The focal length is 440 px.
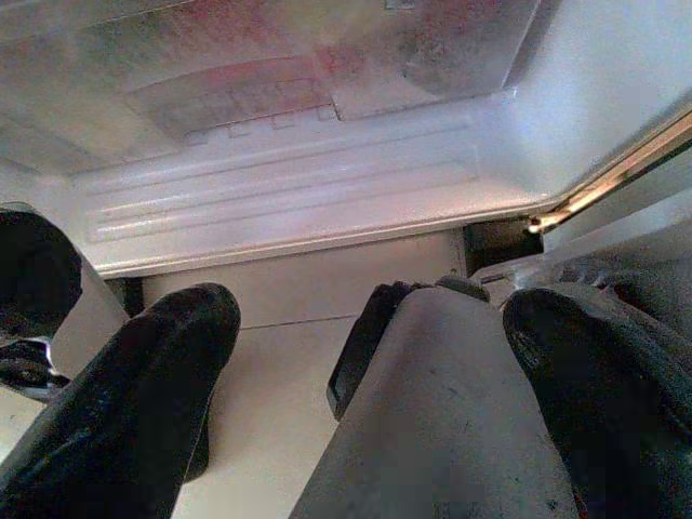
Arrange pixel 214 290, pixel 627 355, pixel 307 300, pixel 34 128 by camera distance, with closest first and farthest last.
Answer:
pixel 627 355, pixel 214 290, pixel 34 128, pixel 307 300

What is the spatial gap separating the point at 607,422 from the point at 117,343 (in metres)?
0.079

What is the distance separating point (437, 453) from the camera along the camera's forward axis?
0.086 metres

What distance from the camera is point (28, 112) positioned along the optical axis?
13.86 inches

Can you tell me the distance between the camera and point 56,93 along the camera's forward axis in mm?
330

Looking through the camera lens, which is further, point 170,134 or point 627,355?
point 170,134

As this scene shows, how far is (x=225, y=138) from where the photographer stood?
0.439m

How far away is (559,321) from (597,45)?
261 millimetres

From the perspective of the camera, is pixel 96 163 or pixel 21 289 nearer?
pixel 21 289

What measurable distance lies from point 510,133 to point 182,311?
0.390 m

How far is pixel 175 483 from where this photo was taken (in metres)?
0.073

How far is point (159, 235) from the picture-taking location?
18.17 inches

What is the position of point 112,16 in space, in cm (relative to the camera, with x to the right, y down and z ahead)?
(-13.4, -13.7, 25.3)

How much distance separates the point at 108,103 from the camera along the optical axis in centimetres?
35.2

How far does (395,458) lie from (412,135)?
0.370 meters

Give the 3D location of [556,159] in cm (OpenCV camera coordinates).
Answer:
(17.9, -8.0, 37.1)

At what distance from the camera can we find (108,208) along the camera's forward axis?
1.549 ft

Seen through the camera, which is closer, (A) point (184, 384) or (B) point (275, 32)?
(A) point (184, 384)

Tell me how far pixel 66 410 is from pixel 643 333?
0.087m

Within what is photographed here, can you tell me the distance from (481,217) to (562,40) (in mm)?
167

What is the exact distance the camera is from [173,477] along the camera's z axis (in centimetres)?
7.2

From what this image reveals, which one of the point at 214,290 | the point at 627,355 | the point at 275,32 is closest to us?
the point at 627,355

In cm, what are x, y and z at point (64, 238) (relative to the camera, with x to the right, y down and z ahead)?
(-20.8, -1.2, 32.3)
